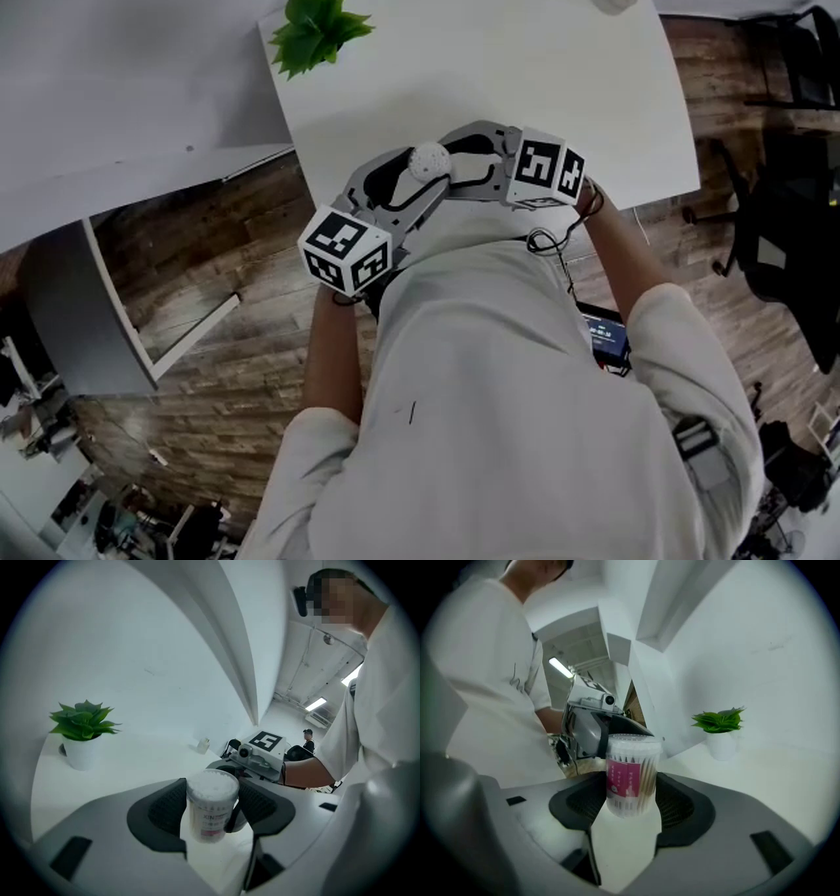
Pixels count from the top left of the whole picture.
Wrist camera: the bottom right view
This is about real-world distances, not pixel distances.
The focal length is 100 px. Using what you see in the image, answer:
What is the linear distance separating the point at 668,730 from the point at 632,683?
3.631ft

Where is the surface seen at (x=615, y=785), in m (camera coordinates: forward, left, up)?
(0.080, 0.014, -0.053)

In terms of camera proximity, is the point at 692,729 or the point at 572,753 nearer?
the point at 572,753

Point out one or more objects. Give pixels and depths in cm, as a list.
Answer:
- cotton swab container (632, 777): 7.6 cm

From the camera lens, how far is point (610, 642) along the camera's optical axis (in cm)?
68.0

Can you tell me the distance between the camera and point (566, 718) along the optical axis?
5.68 inches

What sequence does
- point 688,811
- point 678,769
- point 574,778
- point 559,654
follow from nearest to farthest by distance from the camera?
point 688,811 → point 574,778 → point 678,769 → point 559,654

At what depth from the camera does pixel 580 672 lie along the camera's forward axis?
2975 mm

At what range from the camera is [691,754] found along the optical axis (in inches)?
13.66

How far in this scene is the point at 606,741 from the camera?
3.11 inches

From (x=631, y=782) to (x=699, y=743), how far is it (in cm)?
43.6

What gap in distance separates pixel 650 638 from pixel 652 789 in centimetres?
87.8

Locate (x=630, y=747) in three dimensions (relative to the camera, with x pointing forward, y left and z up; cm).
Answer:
(7.5, 0.0, -1.6)

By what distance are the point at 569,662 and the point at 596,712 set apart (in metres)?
3.92

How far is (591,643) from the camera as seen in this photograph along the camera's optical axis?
2235mm

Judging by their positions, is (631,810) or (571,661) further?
(571,661)

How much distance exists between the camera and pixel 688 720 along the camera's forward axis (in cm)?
60.6

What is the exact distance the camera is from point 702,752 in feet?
1.06
